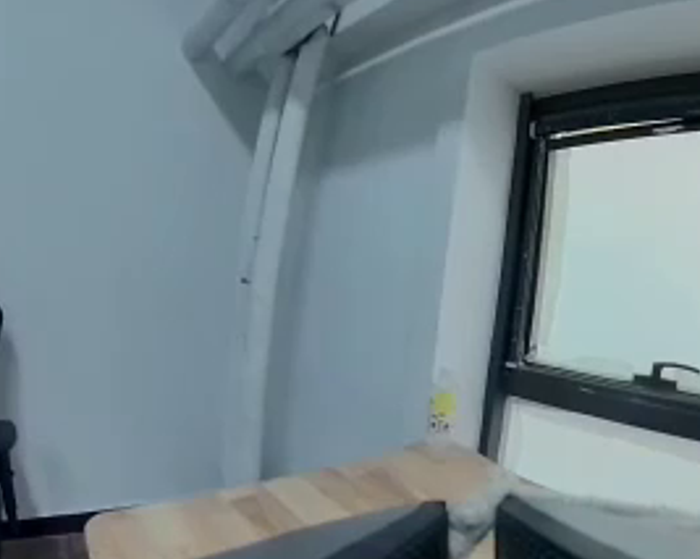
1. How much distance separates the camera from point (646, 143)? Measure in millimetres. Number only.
850
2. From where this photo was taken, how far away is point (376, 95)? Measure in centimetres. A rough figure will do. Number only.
134
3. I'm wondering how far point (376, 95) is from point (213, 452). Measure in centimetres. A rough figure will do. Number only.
162
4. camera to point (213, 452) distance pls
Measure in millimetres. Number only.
1716
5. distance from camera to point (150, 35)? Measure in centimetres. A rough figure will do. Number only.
148
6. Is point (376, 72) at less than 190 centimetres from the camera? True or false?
True.
